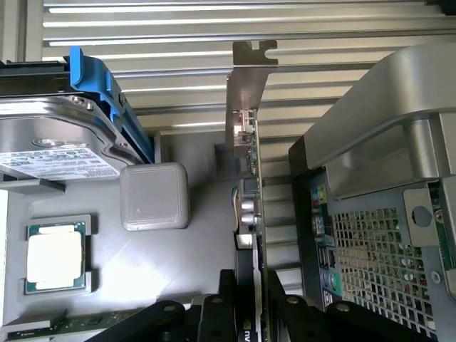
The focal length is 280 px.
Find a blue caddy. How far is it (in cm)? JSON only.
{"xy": [90, 74], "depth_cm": 11.6}
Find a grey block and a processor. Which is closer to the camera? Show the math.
Grey block: pixel (153, 196), depth ≈ 12.2 cm
Processor: pixel (55, 256), depth ≈ 23.1 cm
Compare the depths: 12.2 < 23.1
Closer to the camera: grey block
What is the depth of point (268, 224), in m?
0.267
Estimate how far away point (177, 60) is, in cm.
29.8
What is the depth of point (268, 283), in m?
0.117
